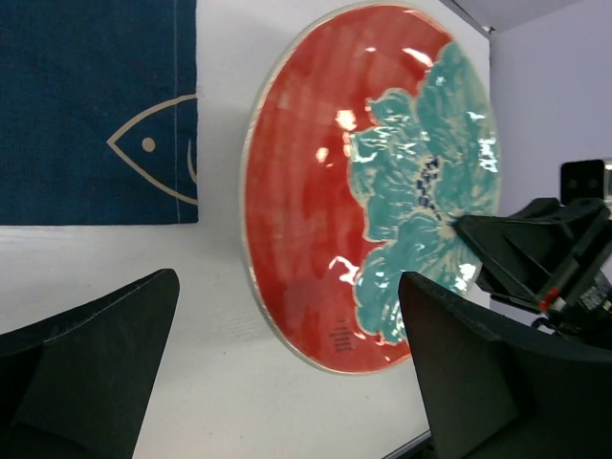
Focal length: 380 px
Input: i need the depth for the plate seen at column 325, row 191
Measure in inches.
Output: 7.0 in
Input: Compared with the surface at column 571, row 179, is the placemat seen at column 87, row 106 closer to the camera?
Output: Yes
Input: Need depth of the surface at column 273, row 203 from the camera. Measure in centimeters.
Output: 15.2 cm
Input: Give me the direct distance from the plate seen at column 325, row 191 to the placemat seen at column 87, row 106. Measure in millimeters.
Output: 207 mm
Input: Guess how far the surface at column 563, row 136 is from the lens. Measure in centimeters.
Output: 69.2 cm
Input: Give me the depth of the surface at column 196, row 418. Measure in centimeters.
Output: 33.2 cm
